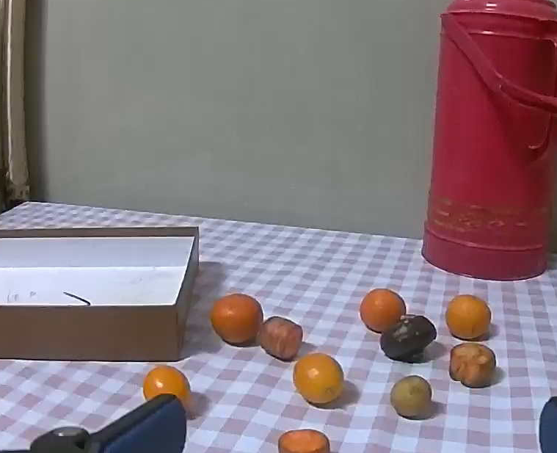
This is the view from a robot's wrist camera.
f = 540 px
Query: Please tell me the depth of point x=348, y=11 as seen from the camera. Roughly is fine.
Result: I'd estimate 690 millimetres.
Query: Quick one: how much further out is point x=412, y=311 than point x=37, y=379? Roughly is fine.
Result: Estimated 115 millimetres.
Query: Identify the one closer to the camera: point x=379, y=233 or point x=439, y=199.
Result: Point x=439, y=199 is closer to the camera.
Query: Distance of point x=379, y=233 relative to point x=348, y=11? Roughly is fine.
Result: 310 millimetres
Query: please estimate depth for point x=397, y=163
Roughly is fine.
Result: Somewhere near 715 millimetres.
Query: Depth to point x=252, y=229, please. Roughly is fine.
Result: Estimated at 735 millimetres.
